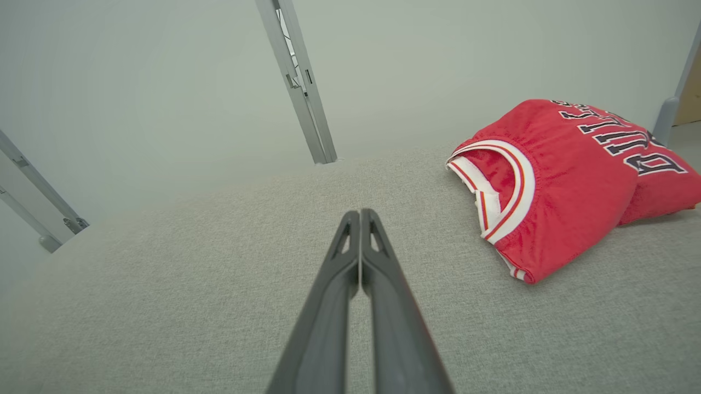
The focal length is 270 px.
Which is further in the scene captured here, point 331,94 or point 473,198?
point 331,94

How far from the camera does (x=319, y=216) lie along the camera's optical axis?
36.3cm

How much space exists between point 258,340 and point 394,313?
0.744 ft

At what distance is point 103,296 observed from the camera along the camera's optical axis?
1.116 ft

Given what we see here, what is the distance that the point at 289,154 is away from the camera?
0.828 m

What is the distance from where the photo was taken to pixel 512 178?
0.284 meters

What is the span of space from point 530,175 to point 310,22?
603mm

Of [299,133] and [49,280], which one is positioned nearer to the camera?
[49,280]

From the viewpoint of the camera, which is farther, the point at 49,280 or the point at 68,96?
the point at 68,96

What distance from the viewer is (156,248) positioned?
1.301 feet

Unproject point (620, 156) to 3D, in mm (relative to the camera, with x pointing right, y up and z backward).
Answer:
(254, 37, -242)

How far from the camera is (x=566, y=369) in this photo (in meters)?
0.175

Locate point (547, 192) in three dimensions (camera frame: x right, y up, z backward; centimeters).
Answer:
(18.5, 0.3, -24.9)

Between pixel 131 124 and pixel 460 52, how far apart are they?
951 millimetres

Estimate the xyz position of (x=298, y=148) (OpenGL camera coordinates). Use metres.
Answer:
(-0.156, 0.144, -0.817)

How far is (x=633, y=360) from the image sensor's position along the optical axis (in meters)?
0.167

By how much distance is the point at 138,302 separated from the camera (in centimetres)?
31.4

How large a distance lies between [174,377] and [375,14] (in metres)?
0.731

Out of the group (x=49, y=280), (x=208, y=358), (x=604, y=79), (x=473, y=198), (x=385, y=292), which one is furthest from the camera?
(x=604, y=79)

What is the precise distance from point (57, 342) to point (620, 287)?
0.578 m

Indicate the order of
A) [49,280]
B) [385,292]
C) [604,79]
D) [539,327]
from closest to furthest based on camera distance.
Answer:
1. [385,292]
2. [539,327]
3. [49,280]
4. [604,79]

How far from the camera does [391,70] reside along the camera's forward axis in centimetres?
68.4

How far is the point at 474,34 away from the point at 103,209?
134.7cm
